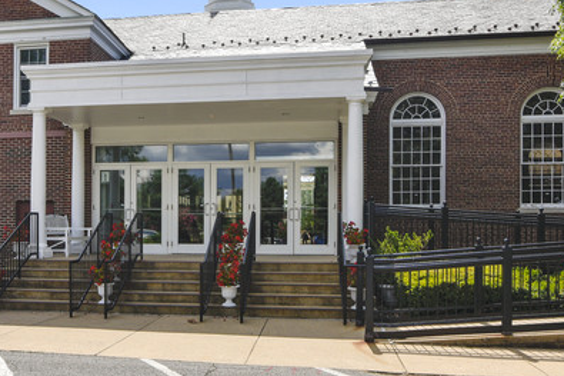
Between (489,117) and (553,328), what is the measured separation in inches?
323

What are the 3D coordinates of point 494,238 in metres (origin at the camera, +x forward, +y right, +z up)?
(15.83, 4.65, -1.08)

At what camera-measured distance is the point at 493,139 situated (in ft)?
55.3

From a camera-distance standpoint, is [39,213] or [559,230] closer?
[39,213]

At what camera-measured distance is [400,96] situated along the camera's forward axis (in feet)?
56.2

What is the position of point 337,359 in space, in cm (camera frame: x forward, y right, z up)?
(858, 65, -209)

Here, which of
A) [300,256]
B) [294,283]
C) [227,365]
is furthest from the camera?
[300,256]

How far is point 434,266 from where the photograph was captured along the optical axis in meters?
9.53

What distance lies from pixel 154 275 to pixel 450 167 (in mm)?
7985

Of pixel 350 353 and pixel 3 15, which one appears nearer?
pixel 350 353

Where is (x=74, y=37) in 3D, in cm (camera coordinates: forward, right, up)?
(1643, -518, 375)

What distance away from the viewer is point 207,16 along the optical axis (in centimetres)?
2097

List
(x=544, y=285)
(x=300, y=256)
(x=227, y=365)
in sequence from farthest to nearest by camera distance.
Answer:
(x=300, y=256)
(x=544, y=285)
(x=227, y=365)

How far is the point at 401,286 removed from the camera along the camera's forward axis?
1032cm

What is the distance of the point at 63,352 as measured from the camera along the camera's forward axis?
335 inches

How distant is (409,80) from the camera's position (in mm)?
17046

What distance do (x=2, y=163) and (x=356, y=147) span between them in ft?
29.8

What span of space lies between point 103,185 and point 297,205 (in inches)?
185

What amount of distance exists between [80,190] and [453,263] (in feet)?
29.4

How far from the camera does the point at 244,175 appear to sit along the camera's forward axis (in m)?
15.8

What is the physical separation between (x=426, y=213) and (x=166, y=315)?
6.72 metres

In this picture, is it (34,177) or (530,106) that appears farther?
(530,106)

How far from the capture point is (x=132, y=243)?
12.8 m
